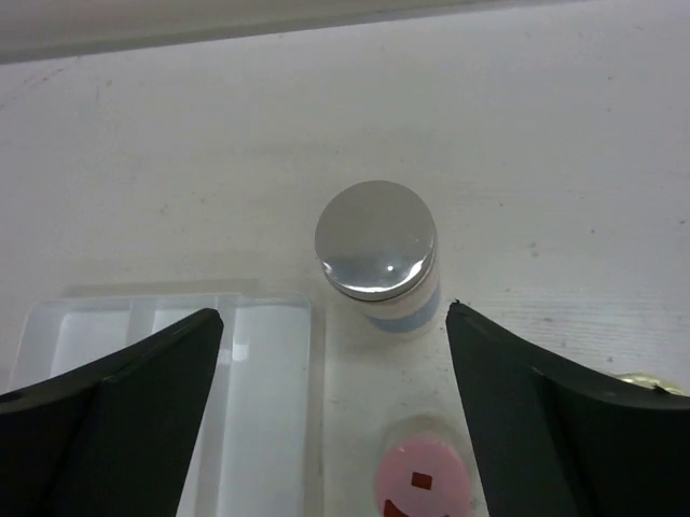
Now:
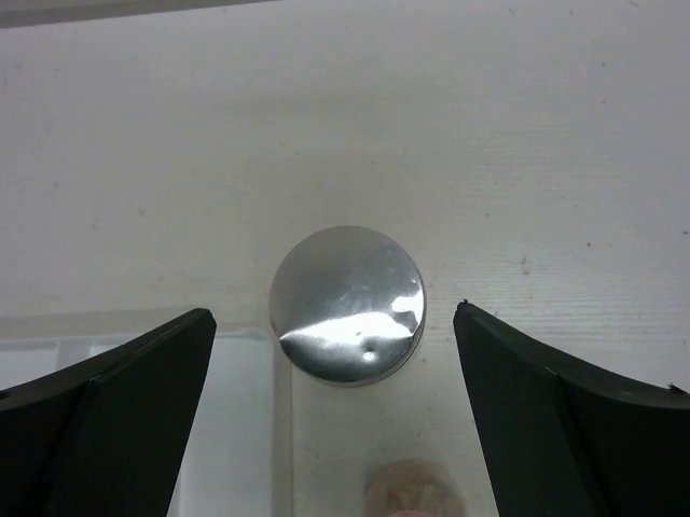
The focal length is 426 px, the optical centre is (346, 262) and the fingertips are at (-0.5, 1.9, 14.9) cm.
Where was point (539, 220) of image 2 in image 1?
[548, 210]
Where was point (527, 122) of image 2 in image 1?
[539, 127]
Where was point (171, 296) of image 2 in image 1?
[225, 269]
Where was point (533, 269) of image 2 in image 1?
[541, 252]
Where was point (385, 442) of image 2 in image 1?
[404, 398]
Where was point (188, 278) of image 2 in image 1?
[239, 254]
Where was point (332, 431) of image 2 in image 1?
[358, 387]
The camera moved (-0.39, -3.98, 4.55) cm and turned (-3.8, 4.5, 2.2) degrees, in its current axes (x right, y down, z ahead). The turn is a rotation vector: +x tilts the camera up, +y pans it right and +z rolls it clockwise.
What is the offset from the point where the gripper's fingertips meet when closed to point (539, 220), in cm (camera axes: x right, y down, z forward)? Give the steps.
Same point in image 1: (548, 210)
Lens distortion: small
Without the rotation = (548, 210) rotated by (3.8, -4.5, -2.2) degrees = (508, 176)
Shift in y = 176 - 220 = -44 px
Pixels from centre = 176 - 262 = -86 px
Depth = (focal length * move down - pixels from centre * move ahead) / shift = (426 * (-3.98) - (-86) * 4.55) / (-44) = (-1695.48 - (-391.3)) / (-44) = -1304.18 / (-44) = 29.6 cm
Right of the camera = (x - centre x) * depth / focal length = (539 - 346) * 29.6 / 426 = 13.4 cm
Down from the camera = (y - centre y) * depth / focal length = (220 - 262) * 29.6 / 426 = -2.9 cm
From the fingertips = (right, down, depth) - fingertips = (13.4, -2.9, 29.6) - (-0.5, 1.9, 14.9) = (13.9, -4.8, 14.7) cm
If I closed now, would that point be between the fingertips? no
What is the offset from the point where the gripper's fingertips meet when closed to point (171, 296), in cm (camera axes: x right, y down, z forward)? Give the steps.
Same point in image 1: (225, 269)
Lens distortion: small
Without the rotation = (225, 269) rotated by (3.8, -4.5, -2.2) degrees = (188, 246)
Shift in y = 246 - 296 = -50 px
Pixels from centre = 246 - 262 = -16 px
Depth = (focal length * move down - pixels from centre * move ahead) / shift = (426 * (-3.98) - (-16) * 4.55) / (-50) = (-1695.48 - (-72.8)) / (-50) = -1622.68 / (-50) = 32.5 cm
Right of the camera = (x - centre x) * depth / focal length = (171 - 346) * 32.5 / 426 = -13.4 cm
Down from the camera = (y - centre y) * depth / focal length = (296 - 262) * 32.5 / 426 = 2.6 cm
From the fingertips = (right, down, depth) - fingertips = (-13.4, 2.6, 32.5) - (-0.5, 1.9, 14.9) = (-12.9, 0.7, 17.6) cm
If I closed now, would that point be between the fingertips? no
